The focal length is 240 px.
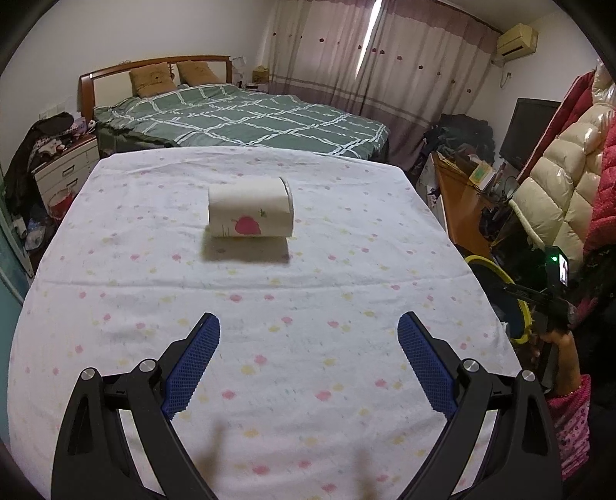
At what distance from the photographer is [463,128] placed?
1740 mm

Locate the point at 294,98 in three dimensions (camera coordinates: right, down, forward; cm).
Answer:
(-10.6, -155.6, 200.3)

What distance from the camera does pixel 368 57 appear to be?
209.2 centimetres

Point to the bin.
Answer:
(516, 304)

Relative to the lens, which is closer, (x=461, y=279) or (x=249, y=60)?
(x=461, y=279)

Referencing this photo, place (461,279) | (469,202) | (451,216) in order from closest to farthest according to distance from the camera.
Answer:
(461,279) < (451,216) < (469,202)

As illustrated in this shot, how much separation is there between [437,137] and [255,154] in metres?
2.21

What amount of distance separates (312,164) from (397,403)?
1.258ft

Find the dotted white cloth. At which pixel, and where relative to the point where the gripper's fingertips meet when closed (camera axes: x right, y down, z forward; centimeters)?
[154,308], offset (-13.2, 1.3, 4.3)

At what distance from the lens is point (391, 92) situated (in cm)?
227.0

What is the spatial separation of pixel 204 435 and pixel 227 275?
0.15m

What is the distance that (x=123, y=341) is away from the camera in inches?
5.62

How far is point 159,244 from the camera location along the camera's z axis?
224mm

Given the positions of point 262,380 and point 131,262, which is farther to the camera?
point 131,262

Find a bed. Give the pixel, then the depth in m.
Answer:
[246,115], 1.328 m

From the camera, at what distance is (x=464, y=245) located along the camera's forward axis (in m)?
0.71

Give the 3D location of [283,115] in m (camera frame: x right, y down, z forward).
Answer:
(-0.153, -0.968, 1.455)

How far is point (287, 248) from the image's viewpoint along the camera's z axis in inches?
10.30

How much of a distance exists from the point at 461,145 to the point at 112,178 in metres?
2.39

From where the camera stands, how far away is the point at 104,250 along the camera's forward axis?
19.8 cm
